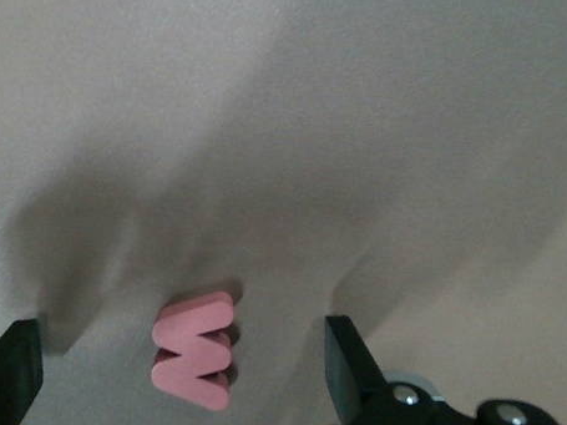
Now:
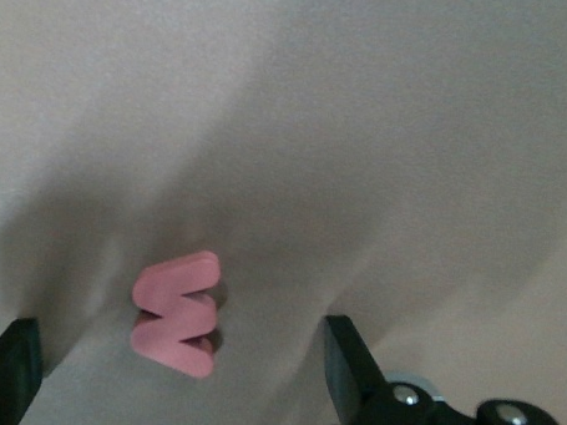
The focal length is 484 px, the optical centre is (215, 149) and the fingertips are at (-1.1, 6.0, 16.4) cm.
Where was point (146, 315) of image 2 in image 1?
[165, 353]
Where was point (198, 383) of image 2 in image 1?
[215, 414]
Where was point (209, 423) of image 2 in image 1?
out of view
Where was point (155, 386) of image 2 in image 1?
[174, 418]
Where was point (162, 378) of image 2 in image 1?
[181, 410]
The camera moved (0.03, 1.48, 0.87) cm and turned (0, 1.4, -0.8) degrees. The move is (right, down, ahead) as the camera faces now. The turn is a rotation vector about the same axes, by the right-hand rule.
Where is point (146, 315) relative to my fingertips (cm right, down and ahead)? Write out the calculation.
Same point in image 1: (165, 353)
Lens distortion: small
Without the rotation = (165, 353) rotated by (0, -1.4, 0.8) degrees = (150, 353)
Parallax in y = 353 - 315 = 38 px
Pixels from centre = 353 - 149 = 204 px
Depth = (focal length * move down - pixels from centre * move ahead) / parallax = (484 * 1.48 - 204 * 0.87) / 38 = (716.32 - 177.48) / 38 = 538.84 / 38 = 14.2 cm
Right of the camera = (x - centre x) * depth / focal length = (146 - 215) * 14.2 / 484 = -2.0 cm
Down from the camera = (y - centre y) * depth / focal length = (315 - 149) * 14.2 / 484 = 4.9 cm
From the fingertips = (right, down, depth) - fingertips = (-2.0, 4.9, 14.2) - (-1.1, 6.0, 16.4) = (-0.9, -1.1, -2.2) cm
Between the fingers? maybe
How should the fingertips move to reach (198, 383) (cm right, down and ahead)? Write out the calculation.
Same point in image 1: (215, 414)
Lens distortion: small
Without the rotation = (215, 414) rotated by (0, -1.4, 0.8) degrees = (199, 414)
Parallax in y = 414 - 383 = 31 px
Pixels from centre = 414 - 149 = 265 px
Depth = (focal length * move down - pixels from centre * move ahead) / parallax = (484 * 1.48 - 265 * 0.87) / 31 = (716.32 - 230.55) / 31 = 485.77 / 31 = 15.7 cm
Right of the camera = (x - centre x) * depth / focal length = (198 - 215) * 15.7 / 484 = -0.6 cm
Down from the camera = (y - centre y) * depth / focal length = (383 - 149) * 15.7 / 484 = 7.6 cm
From the fingertips = (right, down, depth) - fingertips = (-0.6, 7.6, 15.7) - (-1.1, 6.0, 16.4) = (0.5, 1.6, -0.7) cm
Between the fingers? maybe
